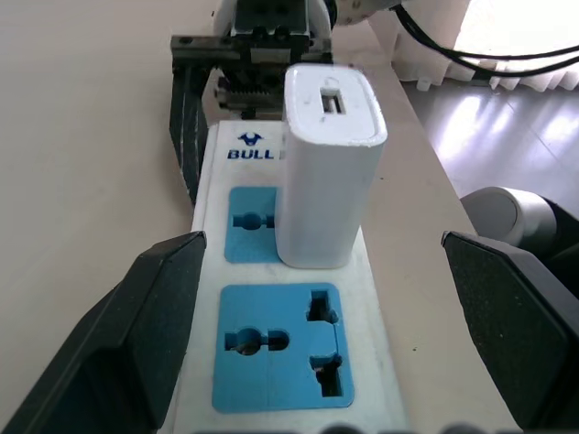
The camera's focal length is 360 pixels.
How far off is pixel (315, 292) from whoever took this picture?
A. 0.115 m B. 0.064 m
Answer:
A. 0.115 m
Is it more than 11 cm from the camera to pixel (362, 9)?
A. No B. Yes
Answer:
B. Yes
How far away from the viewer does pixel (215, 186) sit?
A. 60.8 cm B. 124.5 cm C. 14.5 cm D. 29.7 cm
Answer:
C. 14.5 cm
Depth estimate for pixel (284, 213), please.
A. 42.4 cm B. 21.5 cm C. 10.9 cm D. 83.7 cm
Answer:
C. 10.9 cm
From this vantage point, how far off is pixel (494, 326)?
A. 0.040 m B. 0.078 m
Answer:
B. 0.078 m
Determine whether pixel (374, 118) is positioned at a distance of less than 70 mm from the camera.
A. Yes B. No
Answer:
B. No
